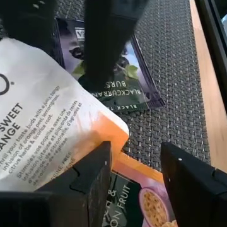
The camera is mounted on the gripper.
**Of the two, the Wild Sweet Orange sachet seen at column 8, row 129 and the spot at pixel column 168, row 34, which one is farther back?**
The spot at pixel column 168, row 34 is further away.

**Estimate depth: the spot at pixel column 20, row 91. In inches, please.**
Approximately 3.6 in.

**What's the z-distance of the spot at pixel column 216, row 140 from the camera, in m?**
Its depth is about 0.133 m.

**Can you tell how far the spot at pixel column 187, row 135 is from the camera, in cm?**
Roughly 12.5 cm.

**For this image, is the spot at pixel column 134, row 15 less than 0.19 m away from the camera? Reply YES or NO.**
YES

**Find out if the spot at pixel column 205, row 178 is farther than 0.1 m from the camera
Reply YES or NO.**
NO

